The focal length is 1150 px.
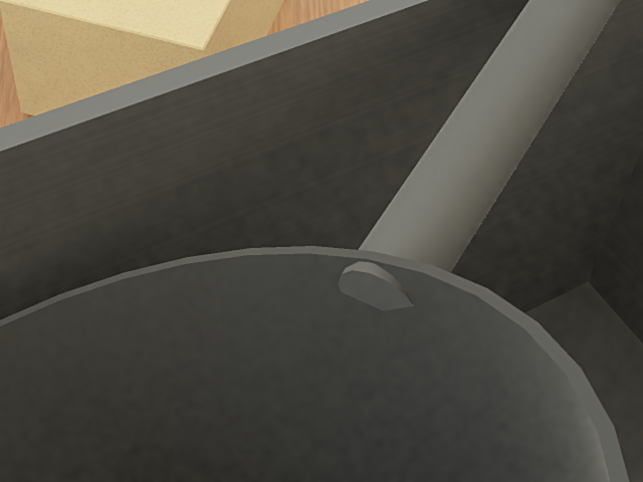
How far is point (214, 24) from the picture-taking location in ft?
1.760

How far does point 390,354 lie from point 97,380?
8.0 centimetres

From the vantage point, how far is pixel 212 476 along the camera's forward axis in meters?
0.326

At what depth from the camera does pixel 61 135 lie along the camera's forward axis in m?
0.293

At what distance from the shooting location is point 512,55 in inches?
11.89

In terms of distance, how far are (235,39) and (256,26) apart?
0.132 feet

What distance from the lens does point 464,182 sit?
0.916ft

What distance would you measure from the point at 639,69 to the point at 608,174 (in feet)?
0.199

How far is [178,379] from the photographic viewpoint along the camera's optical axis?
30.8 centimetres

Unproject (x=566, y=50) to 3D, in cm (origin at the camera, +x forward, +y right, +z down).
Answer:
(30.6, 6.5, -5.1)

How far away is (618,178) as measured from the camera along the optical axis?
1.585ft

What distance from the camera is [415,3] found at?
331mm

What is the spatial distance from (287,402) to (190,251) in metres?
0.072

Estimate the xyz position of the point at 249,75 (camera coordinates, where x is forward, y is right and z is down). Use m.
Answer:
(0.315, -0.020, -0.045)

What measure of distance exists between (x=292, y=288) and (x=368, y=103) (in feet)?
0.293

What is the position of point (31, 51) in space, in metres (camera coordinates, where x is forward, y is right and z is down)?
(0.559, -0.140, -0.092)

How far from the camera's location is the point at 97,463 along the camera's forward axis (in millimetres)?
316
